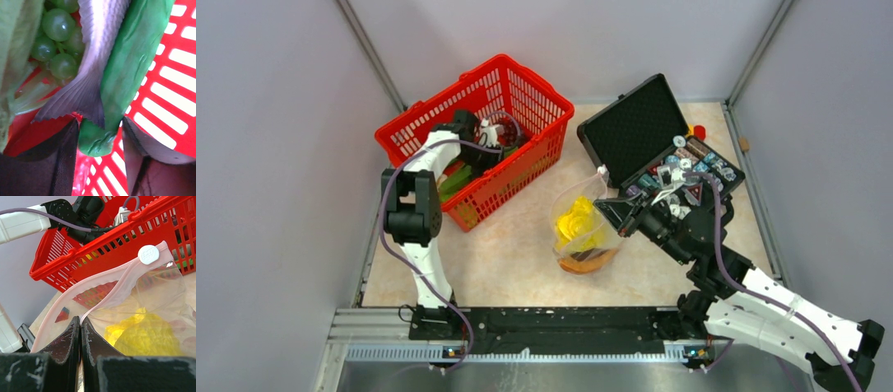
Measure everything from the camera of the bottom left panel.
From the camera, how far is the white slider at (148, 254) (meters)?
0.141 meters
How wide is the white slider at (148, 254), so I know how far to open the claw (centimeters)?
1.7 centimeters
